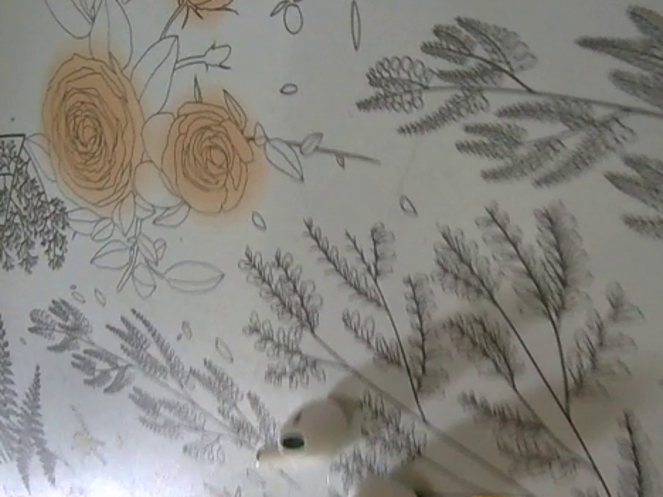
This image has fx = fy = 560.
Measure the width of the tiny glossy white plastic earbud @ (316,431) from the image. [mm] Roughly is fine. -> About 13 mm.
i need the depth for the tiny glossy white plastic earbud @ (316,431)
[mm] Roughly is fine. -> Approximately 121 mm.
